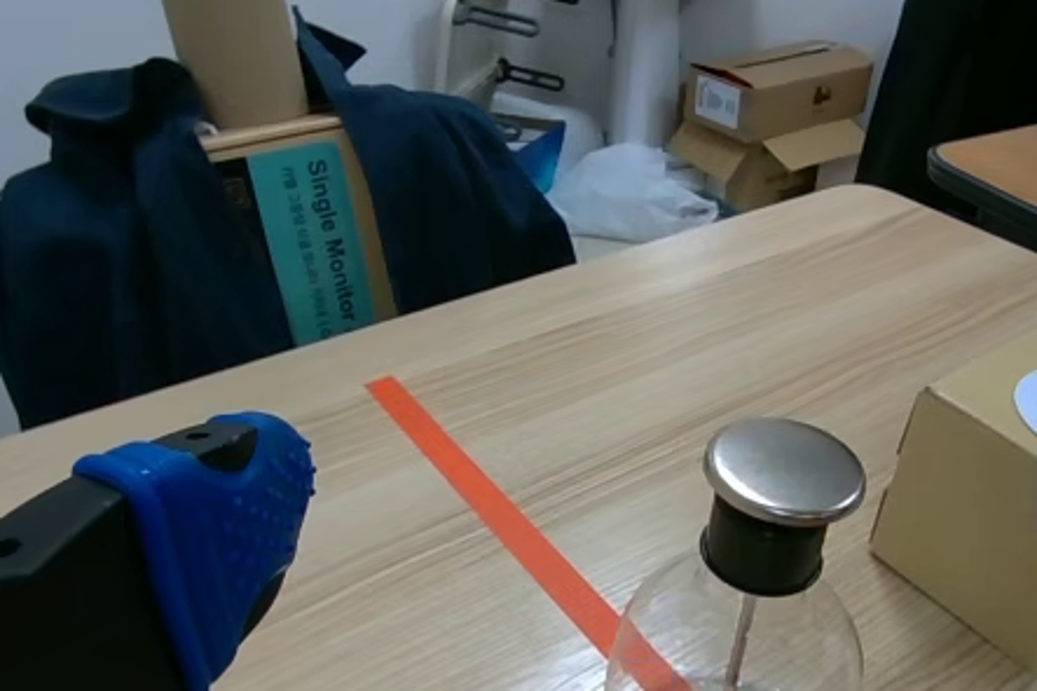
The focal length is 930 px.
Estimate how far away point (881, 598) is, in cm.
44.2
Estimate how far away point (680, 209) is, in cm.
234.8
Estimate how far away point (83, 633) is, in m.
0.077
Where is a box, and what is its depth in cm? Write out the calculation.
Pixel: (293, 174)
Edges: (263, 242), (368, 197)
Apparent size = sqrt((368 - 263)**2 + (242 - 197)**2) = 114 px
Real size ~ 7.9 cm
Distance = focal length * real size / apparent size = 930 * 7.9 / 114 = 64.4 cm
